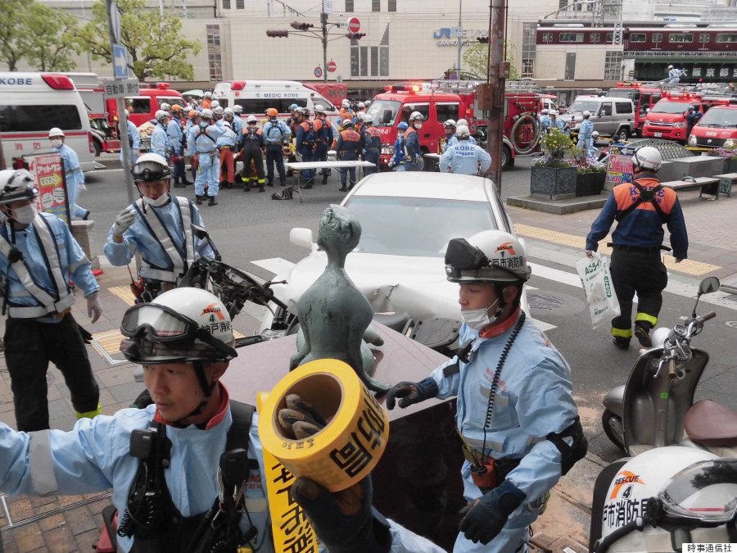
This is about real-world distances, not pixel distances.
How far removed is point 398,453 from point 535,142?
21782 millimetres

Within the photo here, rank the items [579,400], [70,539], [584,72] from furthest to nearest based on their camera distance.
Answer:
[584,72]
[579,400]
[70,539]

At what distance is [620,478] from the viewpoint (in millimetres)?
2197

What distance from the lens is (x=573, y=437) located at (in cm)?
271

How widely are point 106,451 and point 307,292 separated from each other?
153 cm

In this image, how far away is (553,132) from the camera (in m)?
14.8

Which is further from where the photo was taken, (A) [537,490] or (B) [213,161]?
(B) [213,161]

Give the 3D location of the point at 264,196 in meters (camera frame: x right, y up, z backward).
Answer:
(-2.72, 2.11, -17.05)

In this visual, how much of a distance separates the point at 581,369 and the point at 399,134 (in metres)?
12.1

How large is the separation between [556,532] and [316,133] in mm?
16246

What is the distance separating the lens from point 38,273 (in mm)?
4562

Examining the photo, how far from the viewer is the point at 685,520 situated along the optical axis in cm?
175

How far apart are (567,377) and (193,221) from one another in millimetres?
3800

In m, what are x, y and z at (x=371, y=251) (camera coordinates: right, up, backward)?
(0.03, 0.23, -6.09)

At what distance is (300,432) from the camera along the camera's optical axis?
132 cm

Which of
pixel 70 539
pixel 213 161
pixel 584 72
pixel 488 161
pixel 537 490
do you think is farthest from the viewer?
pixel 584 72

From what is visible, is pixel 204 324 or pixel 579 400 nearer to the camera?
pixel 204 324

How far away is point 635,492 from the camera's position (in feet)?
6.78

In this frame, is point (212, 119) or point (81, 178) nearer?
point (81, 178)

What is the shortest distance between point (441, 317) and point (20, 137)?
51.3 feet

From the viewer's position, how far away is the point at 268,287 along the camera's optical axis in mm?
5023

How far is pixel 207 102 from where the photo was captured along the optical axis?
22.2 metres

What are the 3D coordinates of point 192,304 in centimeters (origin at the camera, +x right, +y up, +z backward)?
(-59, -9, -216)
